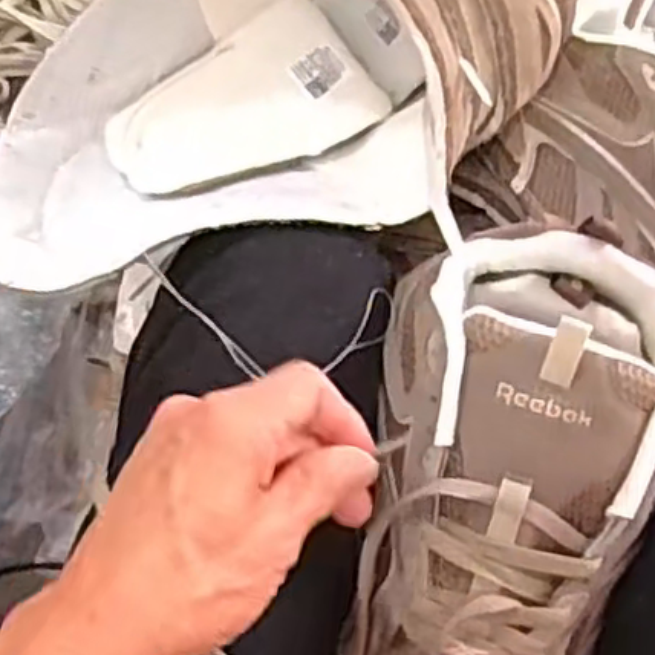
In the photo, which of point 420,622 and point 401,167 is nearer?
point 420,622

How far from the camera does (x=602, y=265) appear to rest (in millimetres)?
389

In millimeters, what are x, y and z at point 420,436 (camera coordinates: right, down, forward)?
(35, 41, 366)

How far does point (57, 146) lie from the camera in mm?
457

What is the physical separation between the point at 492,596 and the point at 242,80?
0.872ft

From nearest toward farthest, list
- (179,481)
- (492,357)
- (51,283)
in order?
(179,481) < (492,357) < (51,283)

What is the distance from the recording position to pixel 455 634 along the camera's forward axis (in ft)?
1.193

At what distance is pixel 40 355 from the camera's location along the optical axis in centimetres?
68.4

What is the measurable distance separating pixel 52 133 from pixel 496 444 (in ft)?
0.846

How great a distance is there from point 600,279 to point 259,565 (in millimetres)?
184

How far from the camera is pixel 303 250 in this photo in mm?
390

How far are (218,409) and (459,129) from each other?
17.8 cm

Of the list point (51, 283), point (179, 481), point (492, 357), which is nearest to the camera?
point (179, 481)

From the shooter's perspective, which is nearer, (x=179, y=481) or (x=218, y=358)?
(x=179, y=481)

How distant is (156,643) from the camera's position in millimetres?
282

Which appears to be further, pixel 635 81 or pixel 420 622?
pixel 635 81

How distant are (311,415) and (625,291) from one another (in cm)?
14.6

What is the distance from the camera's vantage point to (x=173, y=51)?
0.459m

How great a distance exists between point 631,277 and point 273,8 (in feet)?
0.721

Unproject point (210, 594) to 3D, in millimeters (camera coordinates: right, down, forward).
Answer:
(-34, 77, 287)

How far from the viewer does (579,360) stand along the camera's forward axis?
33.7 cm

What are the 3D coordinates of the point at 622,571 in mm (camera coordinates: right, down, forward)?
(112, 92, 377)

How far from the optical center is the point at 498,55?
16.51 inches
